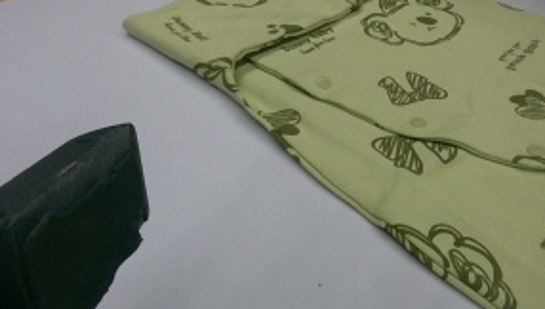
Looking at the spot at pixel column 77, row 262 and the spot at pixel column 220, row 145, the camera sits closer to the spot at pixel column 77, row 262.
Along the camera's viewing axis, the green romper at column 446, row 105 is 23.2cm out.
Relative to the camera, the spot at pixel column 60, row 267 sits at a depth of 6.5cm.
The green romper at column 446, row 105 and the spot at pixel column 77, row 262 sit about 21.5cm from each other.
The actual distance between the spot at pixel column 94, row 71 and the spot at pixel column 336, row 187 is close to 17.6cm.
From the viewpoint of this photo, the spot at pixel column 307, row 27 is 29.0cm away.
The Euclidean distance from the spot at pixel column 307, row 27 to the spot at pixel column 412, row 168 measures 14.0cm.
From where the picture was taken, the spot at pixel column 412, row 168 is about 20.0cm away.
